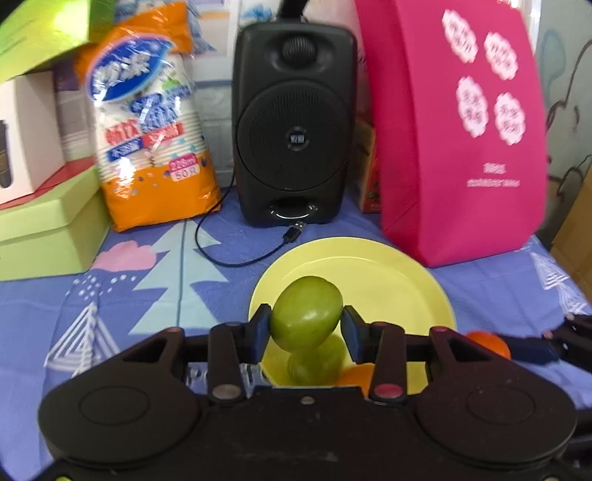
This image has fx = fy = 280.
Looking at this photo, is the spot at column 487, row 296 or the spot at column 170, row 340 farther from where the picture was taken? The spot at column 487, row 296.
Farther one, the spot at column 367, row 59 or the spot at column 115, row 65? The spot at column 367, row 59.
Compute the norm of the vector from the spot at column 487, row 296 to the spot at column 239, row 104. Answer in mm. Approximately 343 millimetres.
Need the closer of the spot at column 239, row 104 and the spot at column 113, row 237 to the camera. The spot at column 239, row 104.
